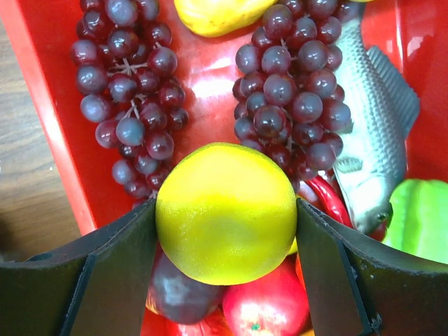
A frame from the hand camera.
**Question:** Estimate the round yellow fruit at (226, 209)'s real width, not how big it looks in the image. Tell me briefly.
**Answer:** The round yellow fruit at (226, 209) has a width of 6.7 cm.

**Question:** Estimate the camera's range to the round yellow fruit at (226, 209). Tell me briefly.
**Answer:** The camera sees the round yellow fruit at (226, 209) at a depth of 11.8 cm.

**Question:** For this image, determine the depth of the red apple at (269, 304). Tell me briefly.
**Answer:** The red apple at (269, 304) appears at a camera distance of 21.7 cm.

